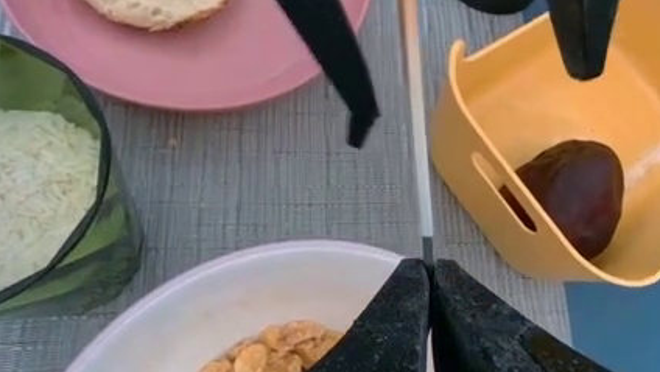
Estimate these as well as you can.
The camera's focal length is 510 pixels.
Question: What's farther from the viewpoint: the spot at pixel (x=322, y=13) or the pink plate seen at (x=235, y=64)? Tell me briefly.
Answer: That would be the pink plate seen at (x=235, y=64).

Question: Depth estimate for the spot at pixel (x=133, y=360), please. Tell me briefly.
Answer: Depth: 18.1 cm.

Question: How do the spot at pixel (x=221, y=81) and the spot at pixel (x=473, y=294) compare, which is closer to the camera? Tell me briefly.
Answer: The spot at pixel (x=473, y=294) is nearer the lens.

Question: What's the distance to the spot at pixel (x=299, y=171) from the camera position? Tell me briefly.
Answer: It's 29.1 cm away.

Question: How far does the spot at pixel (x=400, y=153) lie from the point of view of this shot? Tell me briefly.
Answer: I'd say 30.1 cm.

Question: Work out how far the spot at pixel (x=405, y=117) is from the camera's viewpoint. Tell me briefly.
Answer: Close to 31.0 cm.

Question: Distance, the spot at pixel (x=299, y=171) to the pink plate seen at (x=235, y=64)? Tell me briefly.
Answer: Roughly 7.2 cm in a straight line.

